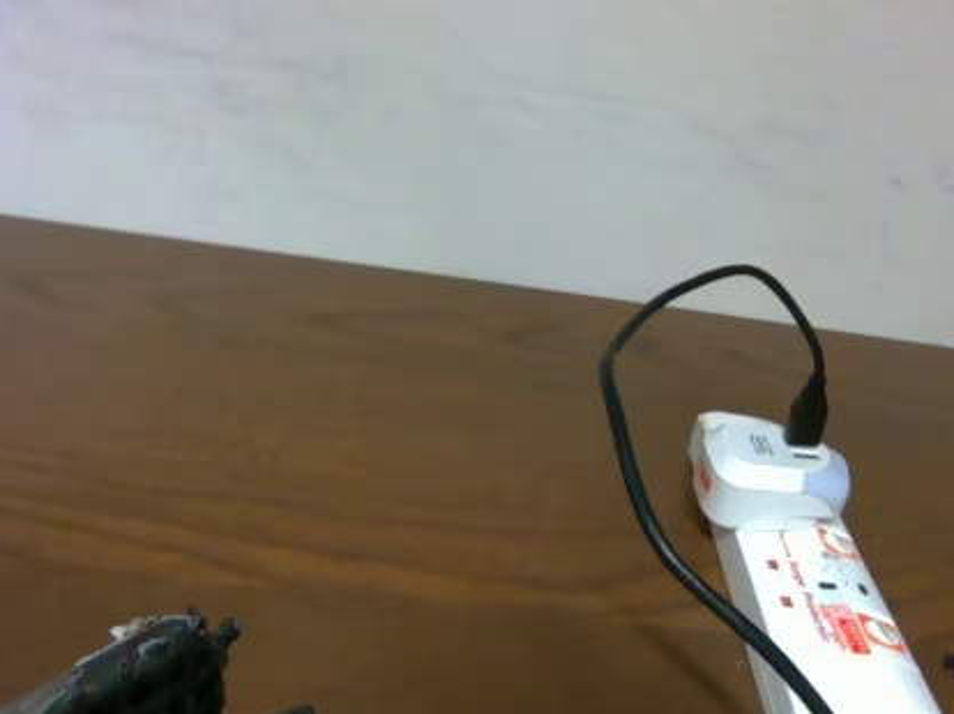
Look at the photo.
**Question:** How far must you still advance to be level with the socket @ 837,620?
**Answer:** 17.4 cm

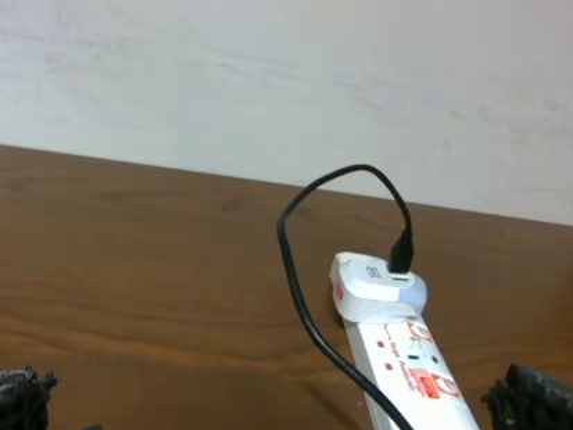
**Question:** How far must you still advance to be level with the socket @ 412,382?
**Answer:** 16.9 cm

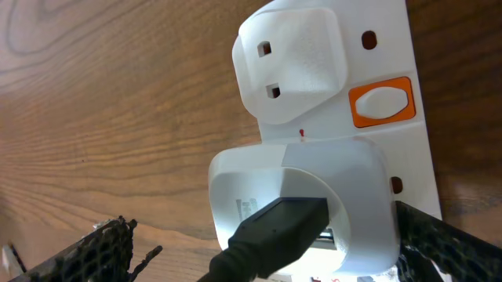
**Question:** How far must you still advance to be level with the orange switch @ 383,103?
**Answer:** 1.9 cm

